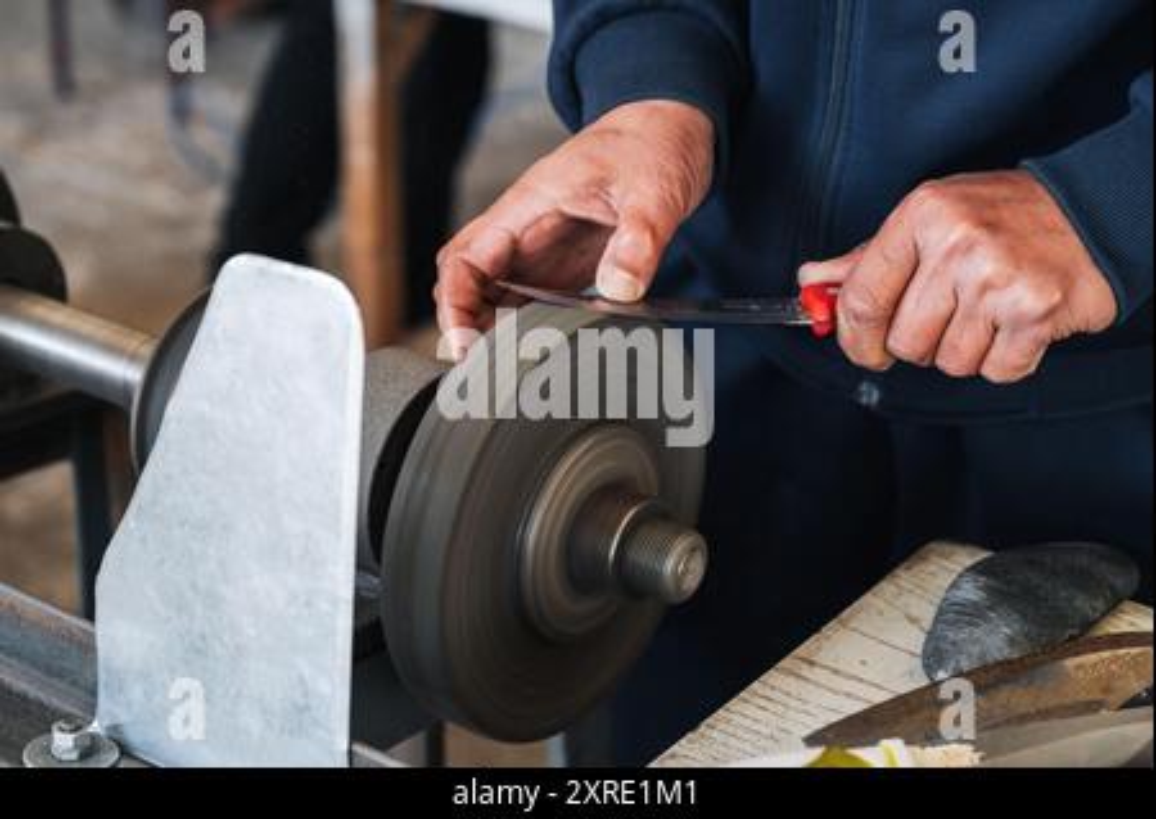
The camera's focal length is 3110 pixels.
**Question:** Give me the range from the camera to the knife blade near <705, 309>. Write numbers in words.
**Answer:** one hundred thirty-four centimetres

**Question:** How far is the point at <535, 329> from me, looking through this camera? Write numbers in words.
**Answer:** one hundred twenty-five centimetres

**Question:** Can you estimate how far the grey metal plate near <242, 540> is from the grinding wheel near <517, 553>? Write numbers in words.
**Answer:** fourteen centimetres

